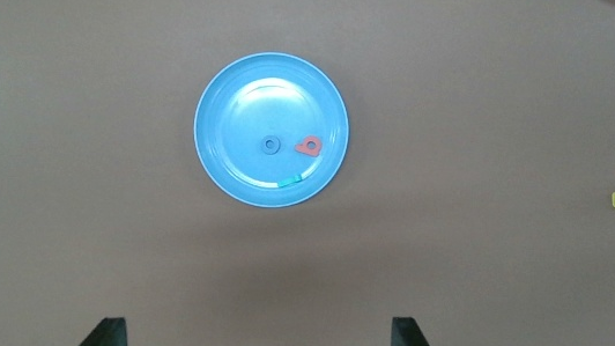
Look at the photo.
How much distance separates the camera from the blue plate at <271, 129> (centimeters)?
59.2

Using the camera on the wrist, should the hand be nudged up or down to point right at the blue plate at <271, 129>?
up

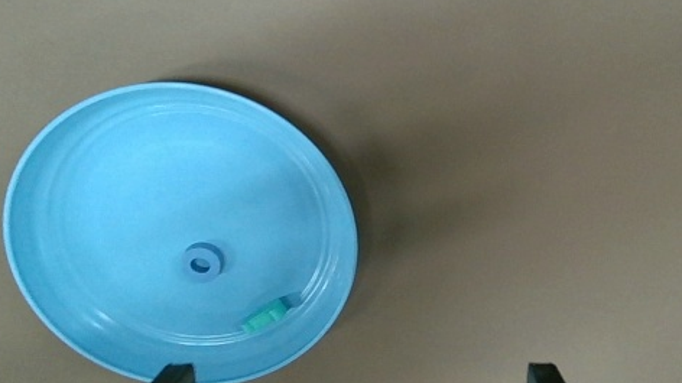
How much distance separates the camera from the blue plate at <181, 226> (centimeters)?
34.1

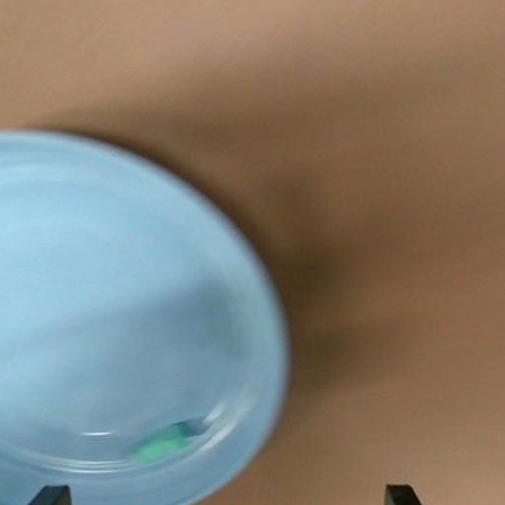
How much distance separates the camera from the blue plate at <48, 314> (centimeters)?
24.2

